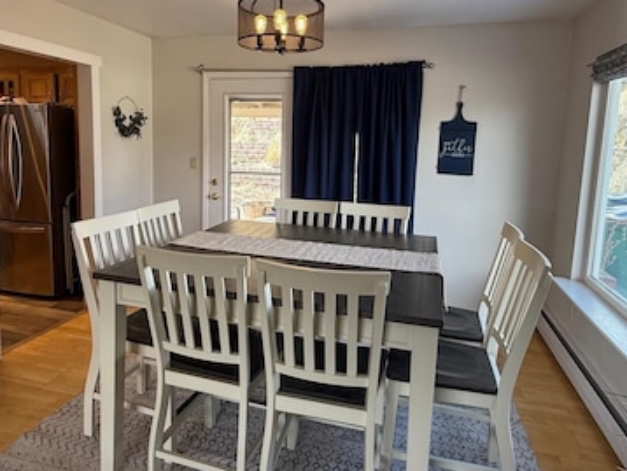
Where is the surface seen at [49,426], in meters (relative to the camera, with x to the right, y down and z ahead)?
(-1.30, 0.92, 2.32)

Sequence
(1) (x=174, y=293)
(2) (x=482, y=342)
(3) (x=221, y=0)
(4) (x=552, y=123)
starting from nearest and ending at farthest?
1. (1) (x=174, y=293)
2. (2) (x=482, y=342)
3. (3) (x=221, y=0)
4. (4) (x=552, y=123)

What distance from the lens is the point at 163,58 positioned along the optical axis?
13.6ft

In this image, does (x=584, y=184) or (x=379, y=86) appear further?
(x=379, y=86)

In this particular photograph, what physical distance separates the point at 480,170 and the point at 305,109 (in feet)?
4.93

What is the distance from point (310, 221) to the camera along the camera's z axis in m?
3.16

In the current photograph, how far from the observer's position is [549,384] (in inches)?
117

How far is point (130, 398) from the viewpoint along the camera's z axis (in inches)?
102

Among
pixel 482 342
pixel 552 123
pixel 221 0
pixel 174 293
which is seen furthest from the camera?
pixel 552 123

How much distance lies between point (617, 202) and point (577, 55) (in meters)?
1.23

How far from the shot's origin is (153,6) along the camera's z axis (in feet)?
10.1

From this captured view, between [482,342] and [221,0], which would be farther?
[221,0]

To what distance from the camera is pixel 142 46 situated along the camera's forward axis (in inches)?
159

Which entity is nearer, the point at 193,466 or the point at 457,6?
the point at 193,466

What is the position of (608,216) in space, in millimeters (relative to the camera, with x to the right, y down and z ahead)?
(1792, -136, 2946)

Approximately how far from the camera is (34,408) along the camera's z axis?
246 cm

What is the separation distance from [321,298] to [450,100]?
2513mm

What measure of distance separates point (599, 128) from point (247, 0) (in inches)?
91.8

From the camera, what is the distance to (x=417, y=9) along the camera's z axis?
3162 mm

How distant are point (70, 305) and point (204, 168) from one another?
162cm

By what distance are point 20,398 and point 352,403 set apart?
1.95 m

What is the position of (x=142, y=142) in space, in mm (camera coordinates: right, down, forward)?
(-1597, -878, 4219)

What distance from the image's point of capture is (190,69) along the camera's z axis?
13.5 feet
